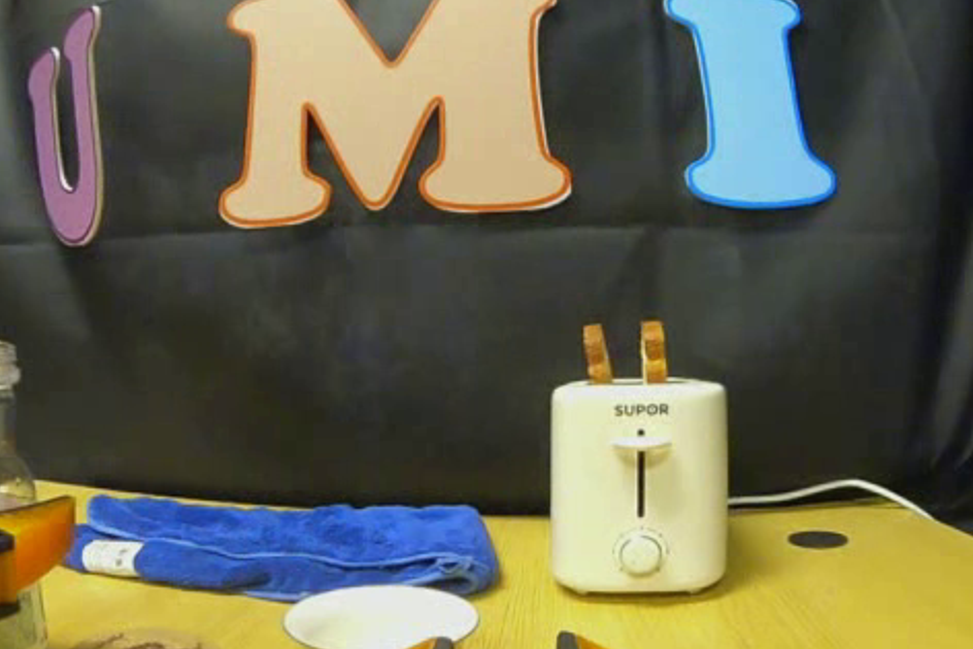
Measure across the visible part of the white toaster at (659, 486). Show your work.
Physical span ~ 12.6 cm
Opposite edges: (551, 486), (726, 486)
Apparent span = 726 - 551 = 175 px
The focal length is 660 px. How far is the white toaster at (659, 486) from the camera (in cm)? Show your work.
Distance = focal length * physical span / apparent span = 660 * 12.6 / 175 = 47.5 cm
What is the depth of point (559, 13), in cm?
65.3
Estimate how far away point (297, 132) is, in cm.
65.9
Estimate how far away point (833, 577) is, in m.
0.447
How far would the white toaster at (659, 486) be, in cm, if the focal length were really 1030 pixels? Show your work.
Distance = focal length * physical span / apparent span = 1030 * 12.6 / 175 = 74.2 cm
